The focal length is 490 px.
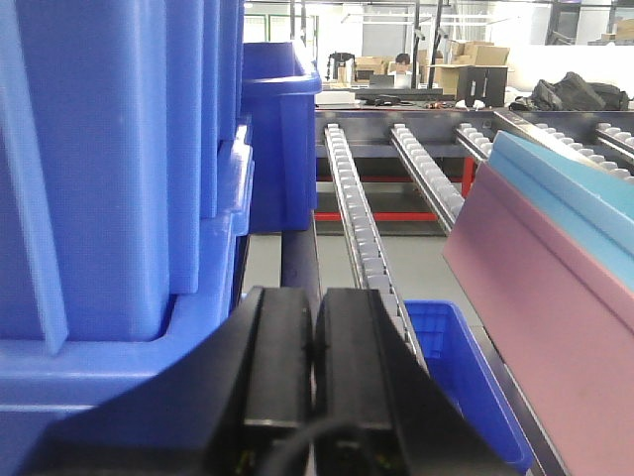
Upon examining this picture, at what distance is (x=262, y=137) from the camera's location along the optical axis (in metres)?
0.51

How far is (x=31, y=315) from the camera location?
7.01 inches

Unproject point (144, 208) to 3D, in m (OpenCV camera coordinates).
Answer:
(-0.056, -0.002, 0.171)

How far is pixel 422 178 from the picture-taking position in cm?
80.1

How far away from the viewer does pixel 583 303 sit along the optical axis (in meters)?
0.28

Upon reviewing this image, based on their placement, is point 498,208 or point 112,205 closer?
point 112,205

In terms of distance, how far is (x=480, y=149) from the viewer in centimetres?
90.7

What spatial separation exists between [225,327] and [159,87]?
0.375ft

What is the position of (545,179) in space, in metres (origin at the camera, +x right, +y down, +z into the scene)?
(0.159, -0.023, 0.326)

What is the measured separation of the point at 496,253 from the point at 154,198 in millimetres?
287

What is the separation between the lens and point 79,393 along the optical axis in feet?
0.56

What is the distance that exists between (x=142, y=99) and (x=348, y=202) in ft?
1.82

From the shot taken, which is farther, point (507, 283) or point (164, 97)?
point (507, 283)

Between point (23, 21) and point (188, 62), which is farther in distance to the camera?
point (188, 62)

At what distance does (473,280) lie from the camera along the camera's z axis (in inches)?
16.00

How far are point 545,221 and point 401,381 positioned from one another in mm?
279

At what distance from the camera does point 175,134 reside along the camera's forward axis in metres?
0.20

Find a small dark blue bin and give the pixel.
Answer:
[452,367]
